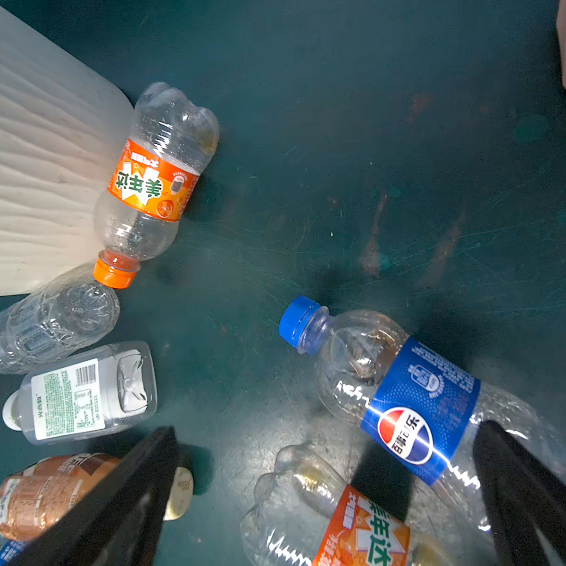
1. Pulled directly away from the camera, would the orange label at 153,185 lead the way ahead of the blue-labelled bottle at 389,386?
yes
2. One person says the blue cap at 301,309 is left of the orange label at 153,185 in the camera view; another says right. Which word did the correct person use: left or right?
right
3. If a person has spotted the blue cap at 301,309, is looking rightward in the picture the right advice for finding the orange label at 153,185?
no
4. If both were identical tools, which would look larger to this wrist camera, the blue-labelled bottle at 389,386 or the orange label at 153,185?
the blue-labelled bottle
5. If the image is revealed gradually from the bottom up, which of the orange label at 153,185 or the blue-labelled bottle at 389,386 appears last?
the orange label
